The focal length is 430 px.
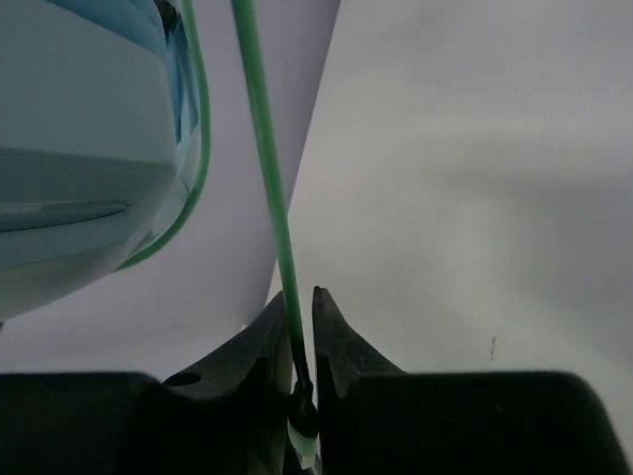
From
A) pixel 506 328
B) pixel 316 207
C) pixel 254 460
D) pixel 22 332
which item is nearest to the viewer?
pixel 254 460

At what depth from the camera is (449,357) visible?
260 millimetres

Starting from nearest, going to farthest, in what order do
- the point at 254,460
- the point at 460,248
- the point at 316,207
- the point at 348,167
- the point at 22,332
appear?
the point at 254,460
the point at 460,248
the point at 348,167
the point at 316,207
the point at 22,332

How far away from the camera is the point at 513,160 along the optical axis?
24.3cm

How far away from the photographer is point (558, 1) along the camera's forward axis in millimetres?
235

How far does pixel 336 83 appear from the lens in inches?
21.47

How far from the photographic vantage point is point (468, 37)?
0.306m

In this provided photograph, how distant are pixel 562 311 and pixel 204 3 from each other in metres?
0.608

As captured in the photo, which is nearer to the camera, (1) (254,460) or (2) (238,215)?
(1) (254,460)

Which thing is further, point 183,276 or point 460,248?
point 183,276

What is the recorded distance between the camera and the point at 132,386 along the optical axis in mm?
34

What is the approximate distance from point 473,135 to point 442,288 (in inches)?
4.04

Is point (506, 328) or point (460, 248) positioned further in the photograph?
point (460, 248)

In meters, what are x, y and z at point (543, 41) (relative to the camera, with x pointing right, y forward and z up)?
(0.128, 0.239, 0.111)

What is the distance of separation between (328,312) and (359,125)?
0.367 metres

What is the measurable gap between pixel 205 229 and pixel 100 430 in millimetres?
665

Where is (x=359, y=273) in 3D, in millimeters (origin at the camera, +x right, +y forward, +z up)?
(40, 392, -33)

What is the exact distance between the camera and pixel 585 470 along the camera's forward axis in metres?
0.028

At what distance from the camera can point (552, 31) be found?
0.234m

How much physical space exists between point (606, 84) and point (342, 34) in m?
0.428

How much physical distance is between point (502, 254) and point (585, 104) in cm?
8.5

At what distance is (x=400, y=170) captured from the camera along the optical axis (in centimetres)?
36.0

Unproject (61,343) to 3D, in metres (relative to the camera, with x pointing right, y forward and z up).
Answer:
(-0.393, 0.650, -0.164)
